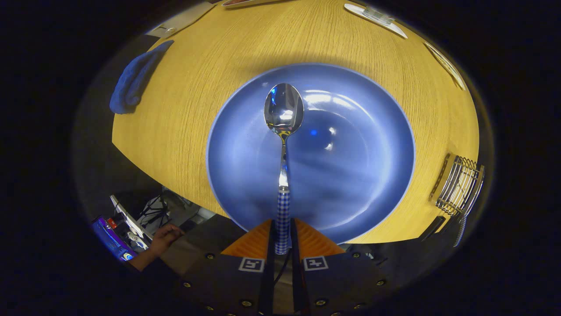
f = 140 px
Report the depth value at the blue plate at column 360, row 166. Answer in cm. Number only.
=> 13.2
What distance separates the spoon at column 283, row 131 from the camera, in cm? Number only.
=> 12.1
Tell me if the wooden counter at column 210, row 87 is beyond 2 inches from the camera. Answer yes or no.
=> Yes
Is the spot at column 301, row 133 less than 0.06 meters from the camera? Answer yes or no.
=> No
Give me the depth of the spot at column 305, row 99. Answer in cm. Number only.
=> 12.0
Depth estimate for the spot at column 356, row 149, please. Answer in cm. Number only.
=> 12.9
